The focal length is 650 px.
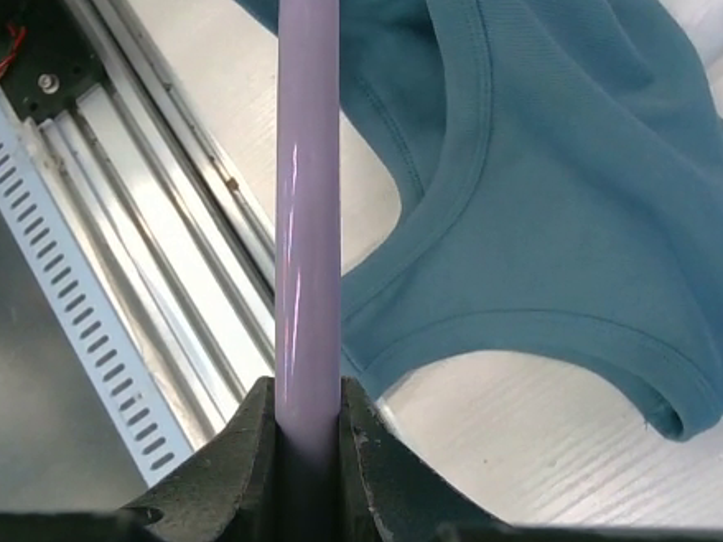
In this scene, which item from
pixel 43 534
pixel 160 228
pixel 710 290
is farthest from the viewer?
pixel 160 228

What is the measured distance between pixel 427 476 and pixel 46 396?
397mm

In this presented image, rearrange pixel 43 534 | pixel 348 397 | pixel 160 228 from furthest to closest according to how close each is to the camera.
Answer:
pixel 160 228
pixel 348 397
pixel 43 534

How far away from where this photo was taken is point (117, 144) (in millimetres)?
429

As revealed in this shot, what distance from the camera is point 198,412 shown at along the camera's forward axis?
39.3 cm

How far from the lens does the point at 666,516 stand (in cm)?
33.4

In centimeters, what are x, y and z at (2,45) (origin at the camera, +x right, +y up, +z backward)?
(-25.1, 15.8, -44.3)

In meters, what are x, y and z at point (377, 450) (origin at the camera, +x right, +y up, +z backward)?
(0.003, -0.028, -0.099)

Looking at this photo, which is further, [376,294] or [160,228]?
[160,228]

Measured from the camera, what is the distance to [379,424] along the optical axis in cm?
11.2

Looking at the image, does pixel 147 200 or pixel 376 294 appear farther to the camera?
pixel 147 200

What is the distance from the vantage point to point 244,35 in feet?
1.369

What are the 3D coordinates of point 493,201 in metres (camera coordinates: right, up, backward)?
(0.063, 0.033, -0.318)

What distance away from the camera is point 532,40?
28.4cm

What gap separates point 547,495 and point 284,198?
11.40 inches

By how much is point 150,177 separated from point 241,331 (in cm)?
12.1

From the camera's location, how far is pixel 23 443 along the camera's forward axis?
0.416 meters

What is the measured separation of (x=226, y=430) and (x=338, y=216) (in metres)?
0.043

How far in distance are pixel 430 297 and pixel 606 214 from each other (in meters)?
0.093

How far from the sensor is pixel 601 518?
34.0cm

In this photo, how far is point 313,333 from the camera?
112 millimetres

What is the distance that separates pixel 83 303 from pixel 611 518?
0.344m

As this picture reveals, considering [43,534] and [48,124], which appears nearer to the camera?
[43,534]
